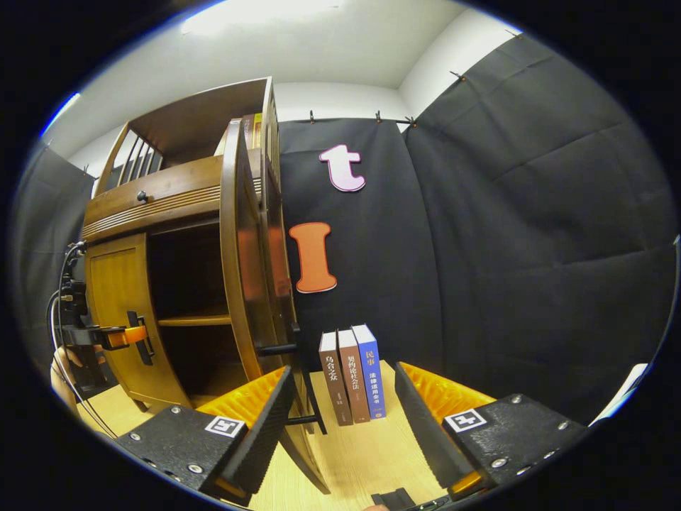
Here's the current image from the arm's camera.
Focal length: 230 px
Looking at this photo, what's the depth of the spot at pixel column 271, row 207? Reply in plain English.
Looking through the camera, the spot at pixel column 271, row 207 is about 19.7 in away.
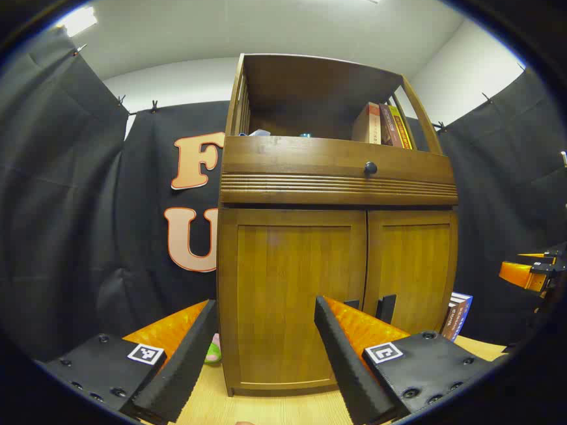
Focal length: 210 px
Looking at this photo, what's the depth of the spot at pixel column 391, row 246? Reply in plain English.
Looking through the camera, the spot at pixel column 391, row 246 is about 15.5 in away.
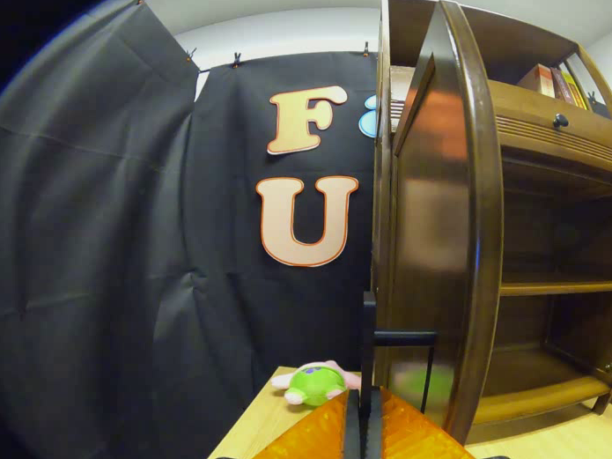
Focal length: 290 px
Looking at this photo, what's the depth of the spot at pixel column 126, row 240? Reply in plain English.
Looking through the camera, the spot at pixel column 126, row 240 is about 26.0 in away.
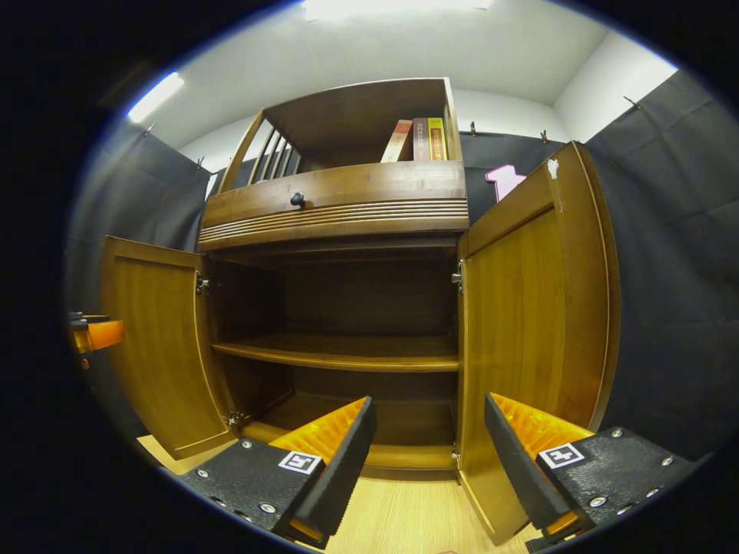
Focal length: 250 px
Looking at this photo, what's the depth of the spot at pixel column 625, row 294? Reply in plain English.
Looking through the camera, the spot at pixel column 625, row 294 is about 21.6 in away.
